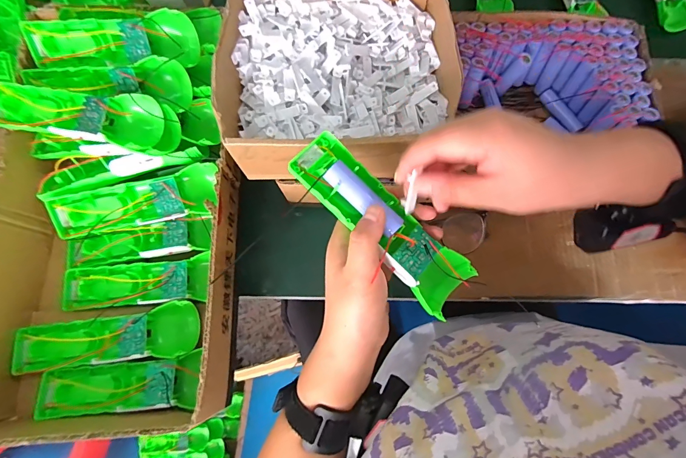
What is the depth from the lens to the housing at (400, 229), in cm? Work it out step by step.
Opposite edges: (306, 145), (453, 291)
Physical size across the line of sight ≈ 15.8 cm
Apparent size = sqrt((453 - 306)^2 + (291 - 145)^2) = 207 px
Focal length ≈ 350 px
Distance = focal length * physical size / apparent size = 350 * 15.8 / 207 = 26.7 cm
